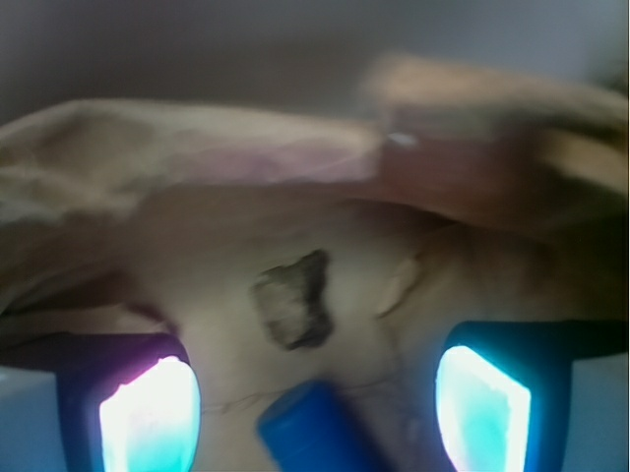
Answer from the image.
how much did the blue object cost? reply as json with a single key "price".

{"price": "can't tell from the photo"}

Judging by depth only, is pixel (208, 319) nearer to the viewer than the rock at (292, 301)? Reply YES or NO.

NO.

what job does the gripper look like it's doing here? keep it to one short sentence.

it seems to be reaching down toward some small items lying on a pale surface, maybe to pick one up.

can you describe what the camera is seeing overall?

it's a dim, blurry close-up looking past two gripper fingers with bright, glowing tips. between them there's a blue cylindrical object at the bottom and a small, jagged grey-brown lump on a pale surface. crumpled, brownish material runs across the upper part of the view.

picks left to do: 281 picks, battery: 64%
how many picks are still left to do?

there are 281 picks left to do.

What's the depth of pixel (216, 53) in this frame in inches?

6.7 inches.

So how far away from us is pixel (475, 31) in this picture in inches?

6.2 inches.

